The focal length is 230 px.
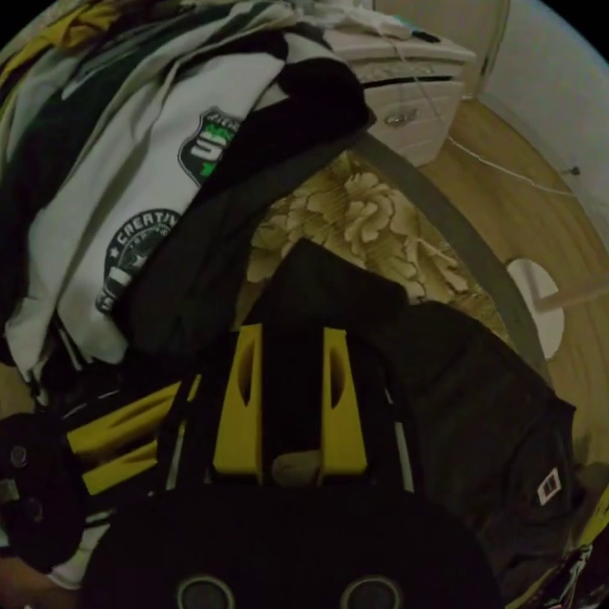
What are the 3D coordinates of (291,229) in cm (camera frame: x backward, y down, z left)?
(-26.8, -9.0, 1.5)

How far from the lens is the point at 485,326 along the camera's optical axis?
0.22 meters

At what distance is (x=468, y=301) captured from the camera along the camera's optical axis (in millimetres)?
226

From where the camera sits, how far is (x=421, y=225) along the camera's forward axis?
25.1cm

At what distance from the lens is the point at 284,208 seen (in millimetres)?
284

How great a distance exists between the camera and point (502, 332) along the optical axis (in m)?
0.22

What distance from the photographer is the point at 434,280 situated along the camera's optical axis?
9.16 inches

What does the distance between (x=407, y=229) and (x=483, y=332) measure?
5.80 inches

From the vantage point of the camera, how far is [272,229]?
282 millimetres

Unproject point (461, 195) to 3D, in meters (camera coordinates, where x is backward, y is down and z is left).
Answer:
(-0.937, -0.564, -0.774)

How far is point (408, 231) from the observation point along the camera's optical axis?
250 millimetres

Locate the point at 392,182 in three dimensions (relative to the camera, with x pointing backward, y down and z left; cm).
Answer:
(-27.1, -16.3, -11.4)

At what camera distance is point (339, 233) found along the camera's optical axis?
0.26 meters
